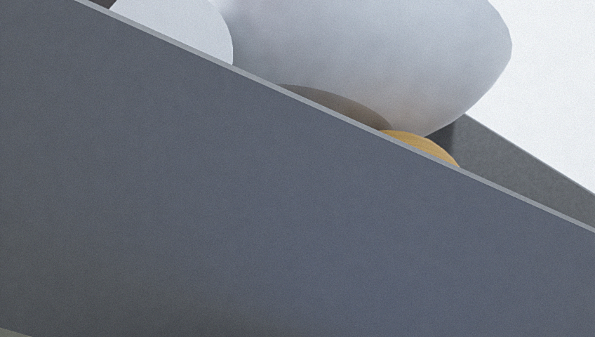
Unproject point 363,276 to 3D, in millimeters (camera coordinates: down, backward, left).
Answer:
(27, -209, -16)

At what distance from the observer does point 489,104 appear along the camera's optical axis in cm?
307.6

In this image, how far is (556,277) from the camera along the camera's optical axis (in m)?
0.223

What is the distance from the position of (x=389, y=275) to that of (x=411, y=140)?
0.331ft

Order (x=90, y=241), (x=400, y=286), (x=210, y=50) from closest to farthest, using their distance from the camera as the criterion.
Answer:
1. (x=90, y=241)
2. (x=400, y=286)
3. (x=210, y=50)

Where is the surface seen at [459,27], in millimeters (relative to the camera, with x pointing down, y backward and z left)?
(-50, -294, -57)

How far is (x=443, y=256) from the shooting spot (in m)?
0.213

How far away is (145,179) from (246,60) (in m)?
0.130

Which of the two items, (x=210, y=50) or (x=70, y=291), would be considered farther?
(x=210, y=50)

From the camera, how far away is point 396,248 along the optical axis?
0.684 ft

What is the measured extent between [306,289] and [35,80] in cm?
8.1

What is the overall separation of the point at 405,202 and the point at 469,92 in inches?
4.99

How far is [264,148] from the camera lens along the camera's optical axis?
0.191 meters

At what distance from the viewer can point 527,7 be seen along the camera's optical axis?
9.837 ft

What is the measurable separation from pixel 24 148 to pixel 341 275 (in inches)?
3.19

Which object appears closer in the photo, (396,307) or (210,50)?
(396,307)

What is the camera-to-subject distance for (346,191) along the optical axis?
0.655ft

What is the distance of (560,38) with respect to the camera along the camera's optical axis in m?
3.029

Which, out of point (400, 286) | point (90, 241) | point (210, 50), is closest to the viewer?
point (90, 241)

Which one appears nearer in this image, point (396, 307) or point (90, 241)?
point (90, 241)

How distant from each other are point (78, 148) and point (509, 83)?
3.011 m

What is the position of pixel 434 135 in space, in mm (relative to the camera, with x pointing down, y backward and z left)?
(-19, -484, -79)

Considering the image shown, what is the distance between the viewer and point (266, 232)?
198 millimetres
